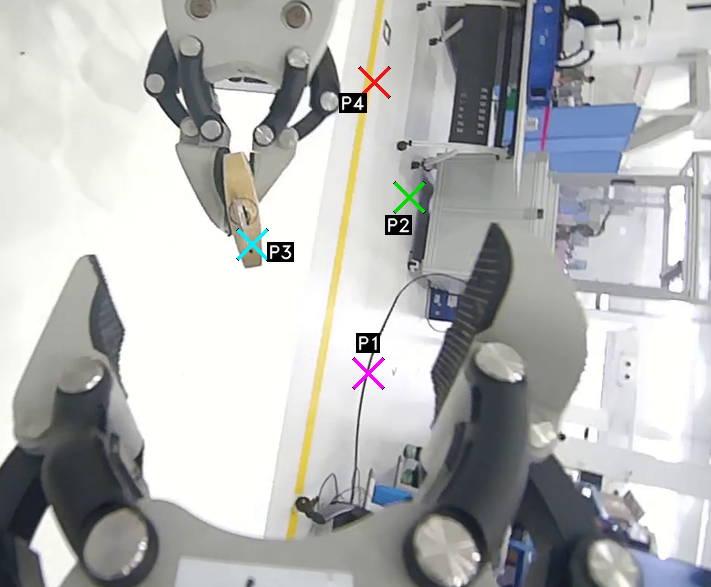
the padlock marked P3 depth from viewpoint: 18 centimetres
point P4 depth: 258 centimetres
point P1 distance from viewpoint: 298 centimetres
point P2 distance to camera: 337 centimetres
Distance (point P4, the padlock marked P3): 271 centimetres
